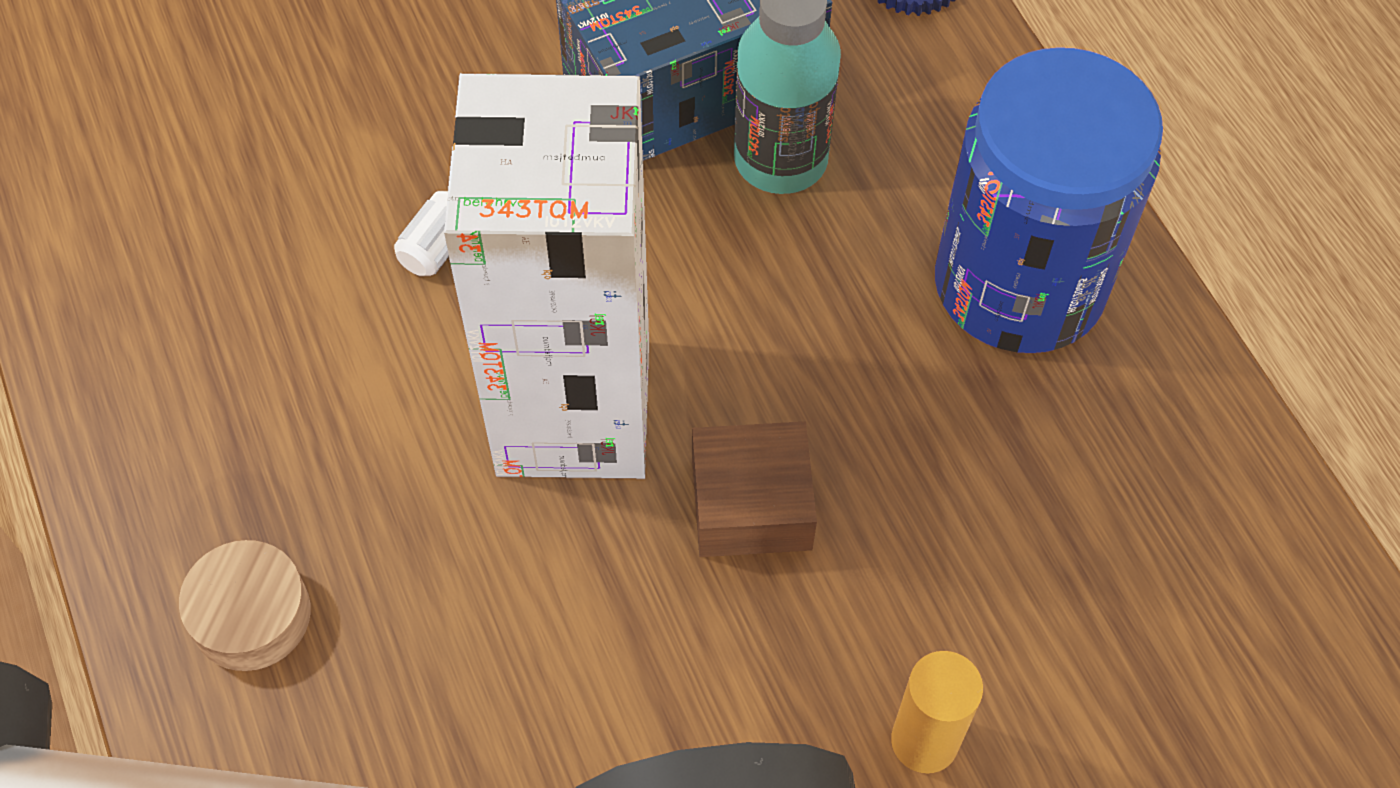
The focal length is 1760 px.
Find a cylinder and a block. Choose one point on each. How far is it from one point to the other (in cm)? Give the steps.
Cylinder: pixel (245, 605), depth ~ 74.7 cm
Block: pixel (753, 489), depth ~ 76.6 cm
Difference in the image plane ~ 22.2 cm
Depth difference = 76.6 - 74.7 = 1.9 cm
Distance = sqrt(difference in the image plane**2 + depth difference**2) = sqrt(22.2**2 + 1.9**2) = 22.3 cm
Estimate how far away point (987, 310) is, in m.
0.808
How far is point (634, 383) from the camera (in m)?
0.723
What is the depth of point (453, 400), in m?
0.821
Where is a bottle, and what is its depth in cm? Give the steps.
Location: (786, 96)
Edge pixels: (736, 94), (835, 98)
Span in pixels = sqrt((835 - 736)**2 + (98 - 94)**2) = 99 px
True span ~ 4.7 cm
Distance from the camera = focal length * true span / span in pixels = 1760 * 4.7 / 99 = 83.6 cm
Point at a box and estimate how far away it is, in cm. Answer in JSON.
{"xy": [553, 269], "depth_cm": 64.8}
